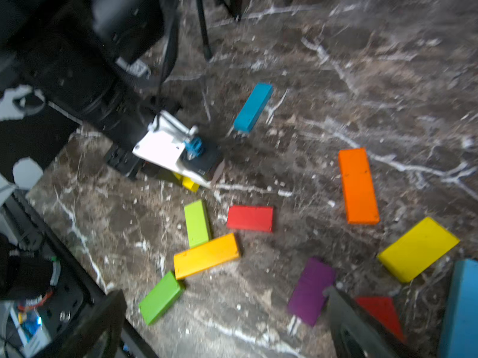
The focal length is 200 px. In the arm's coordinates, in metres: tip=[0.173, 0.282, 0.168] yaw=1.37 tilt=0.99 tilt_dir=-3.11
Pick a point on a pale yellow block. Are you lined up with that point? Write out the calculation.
Pale yellow block: pixel (427, 241)
Going straight down, the gripper lands at: (271, 299)
Offset right in the picture ≈ 0.159 m
Offset up in the picture ≈ 0.048 m
Picture right, in the arm's axes = (cos(yaw), sin(yaw)) = (cos(1.37), sin(1.37)) = (0.199, 0.980)
Picture up, in the arm's axes = (-sin(yaw), cos(yaw)) = (-0.980, 0.199)
Move = offset right × picture right + offset up × picture up = 0.159 × (0.199, 0.980) + 0.048 × (-0.980, 0.199) = (-0.015, 0.165) m
New position = tip + move = (0.173, 0.282) + (-0.015, 0.165) = (0.158, 0.447) m
Distance to move = √((-0.015)² + 0.165²) = 0.166 m
Lined up (within 0.02 m)? 0.166 ≥ 0.02, so no
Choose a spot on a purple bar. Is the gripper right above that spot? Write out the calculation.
Purple bar: pixel (306, 303)
Going straight down, the gripper lands at: (271, 299)
Offset right in the picture ≈ 0.037 m
Offset up in the picture ≈ -0.004 m
Picture right, in the arm's axes = (cos(yaw), sin(yaw)) = (cos(1.37), sin(1.37)) = (0.199, 0.980)
Picture up, in the arm's axes = (-sin(yaw), cos(yaw)) = (-0.980, 0.199)
Move = offset right × picture right + offset up × picture up = 0.037 × (0.199, 0.980) + (-0.004) × (-0.980, 0.199) = (0.011, 0.035) m
New position = tip + move = (0.173, 0.282) + (0.011, 0.035) = (0.184, 0.317) m
Distance to move = √(0.011² + 0.035²) = 0.037 m
Lined up (within 0.02 m)? 0.037 ≥ 0.02, so no
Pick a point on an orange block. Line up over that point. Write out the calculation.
Orange block: pixel (362, 211)
Going straight down, the gripper lands at: (271, 299)
Offset right in the picture ≈ 0.111 m
Offset up in the picture ≈ 0.082 m
Picture right, in the arm's axes = (cos(yaw), sin(yaw)) = (cos(1.37), sin(1.37)) = (0.199, 0.980)
Picture up, in the arm's axes = (-sin(yaw), cos(yaw)) = (-0.980, 0.199)
Move = offset right × picture right + offset up × picture up = 0.111 × (0.199, 0.980) + 0.082 × (-0.980, 0.199) = (-0.058, 0.125) m
New position = tip + move = (0.173, 0.282) + (-0.058, 0.125) = (0.115, 0.407) m
Distance to move = √((-0.058)² + 0.125²) = 0.138 m
Lined up before the move (within 0.02 m)? 0.138 ≥ 0.02, so no
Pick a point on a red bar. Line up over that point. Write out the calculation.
Red bar: pixel (246, 218)
Going straight down, the gripper lands at: (271, 299)
Offset right in the picture ≈ -0.021 m
Offset up in the picture ≈ 0.088 m
Picture right, in the arm's axes = (cos(yaw), sin(yaw)) = (cos(1.37), sin(1.37)) = (0.199, 0.980)
Picture up, in the arm's axes = (-sin(yaw), cos(yaw)) = (-0.980, 0.199)
Move = offset right × picture right + offset up × picture up = -0.021 × (0.199, 0.980) + 0.088 × (-0.980, 0.199) = (-0.090, -0.003) m
New position = tip + move = (0.173, 0.282) + (-0.090, -0.003) = (0.083, 0.279) m
Distance to move = √((-0.090)² + (-0.003)²) = 0.090 m
Lined up before the move (within 0.02 m)? 0.090 ≥ 0.02, so no
